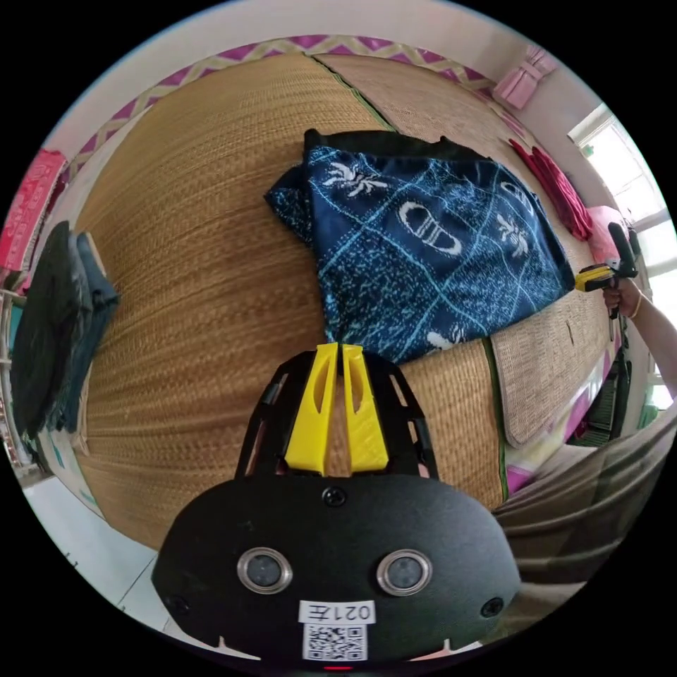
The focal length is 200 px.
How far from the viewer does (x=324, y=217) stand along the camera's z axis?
0.188m

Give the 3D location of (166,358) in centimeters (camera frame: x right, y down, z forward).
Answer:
(-20.4, 1.8, 17.8)

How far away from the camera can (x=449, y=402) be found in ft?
0.685

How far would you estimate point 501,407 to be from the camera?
217 millimetres

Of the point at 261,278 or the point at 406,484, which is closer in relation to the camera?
the point at 406,484

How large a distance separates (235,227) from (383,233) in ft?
0.571

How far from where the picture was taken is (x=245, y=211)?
0.196m

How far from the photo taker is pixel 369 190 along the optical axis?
201 millimetres

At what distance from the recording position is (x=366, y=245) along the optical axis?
0.192 m

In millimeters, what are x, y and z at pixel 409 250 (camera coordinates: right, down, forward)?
(75, -101, 196)

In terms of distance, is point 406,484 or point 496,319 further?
point 496,319

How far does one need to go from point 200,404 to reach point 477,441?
0.346m

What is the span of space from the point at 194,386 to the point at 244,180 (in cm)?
27.3

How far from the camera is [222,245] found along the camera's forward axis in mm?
191

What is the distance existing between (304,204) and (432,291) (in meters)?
0.175

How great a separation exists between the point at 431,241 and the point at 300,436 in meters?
0.241

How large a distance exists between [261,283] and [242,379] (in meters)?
0.101

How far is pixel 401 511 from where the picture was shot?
4.1cm

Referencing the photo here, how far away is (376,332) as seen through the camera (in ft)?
0.619

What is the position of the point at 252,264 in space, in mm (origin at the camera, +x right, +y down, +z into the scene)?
(-96, -86, 193)
